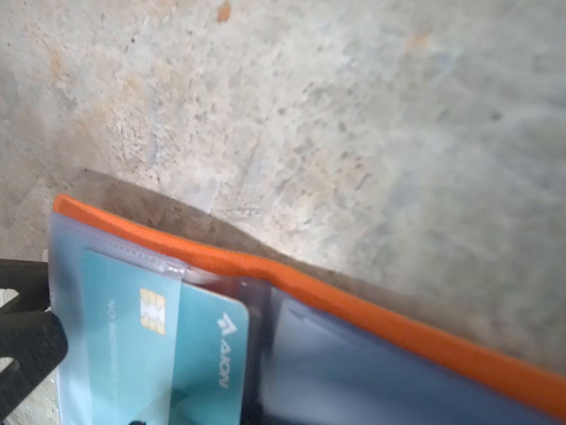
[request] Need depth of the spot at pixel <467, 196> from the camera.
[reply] 2.6 inches
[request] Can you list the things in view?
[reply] Teal chip card, clear orange-edged holder, black gripper parts, rough grey surface
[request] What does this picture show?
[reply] A clear plastic holder with orange edging and a teal chip card inside lies on a rough, mottled grey surface, with black gripper parts at the left edge.
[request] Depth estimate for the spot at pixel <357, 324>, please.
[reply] 3.0 inches
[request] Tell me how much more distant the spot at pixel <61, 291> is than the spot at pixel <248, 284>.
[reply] 0.8 inches
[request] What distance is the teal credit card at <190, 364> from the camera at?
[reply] 3.3 inches
